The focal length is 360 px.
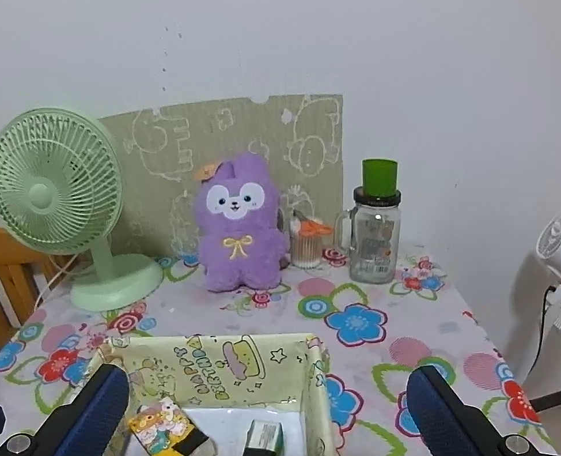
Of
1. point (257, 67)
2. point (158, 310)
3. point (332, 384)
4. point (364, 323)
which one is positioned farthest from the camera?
point (257, 67)

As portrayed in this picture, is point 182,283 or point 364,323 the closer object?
point 364,323

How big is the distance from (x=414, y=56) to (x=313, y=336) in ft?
1.693

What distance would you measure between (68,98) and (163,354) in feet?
1.753

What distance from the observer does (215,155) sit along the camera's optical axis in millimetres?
608

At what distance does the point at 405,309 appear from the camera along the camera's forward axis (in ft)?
1.545

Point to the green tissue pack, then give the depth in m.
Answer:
(261, 454), 0.213 m

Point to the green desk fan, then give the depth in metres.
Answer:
[60,198], 0.389 metres

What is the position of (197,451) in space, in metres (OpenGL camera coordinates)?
(-0.068, -0.182, -0.244)

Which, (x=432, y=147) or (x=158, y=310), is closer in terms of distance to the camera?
(x=158, y=310)

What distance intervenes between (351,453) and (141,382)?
208 millimetres

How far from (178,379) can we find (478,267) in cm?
66.7

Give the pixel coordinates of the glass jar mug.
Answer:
(376, 232)

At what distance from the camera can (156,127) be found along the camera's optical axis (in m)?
0.585

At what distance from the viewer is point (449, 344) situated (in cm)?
39.3

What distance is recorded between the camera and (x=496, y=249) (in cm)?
67.8

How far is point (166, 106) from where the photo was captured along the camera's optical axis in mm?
573

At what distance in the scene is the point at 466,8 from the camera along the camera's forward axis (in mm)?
500

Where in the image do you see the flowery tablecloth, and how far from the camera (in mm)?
(385,290), 518 mm

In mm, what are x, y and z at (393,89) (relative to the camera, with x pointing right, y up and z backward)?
(196, 246, -567)

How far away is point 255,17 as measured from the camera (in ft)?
1.702
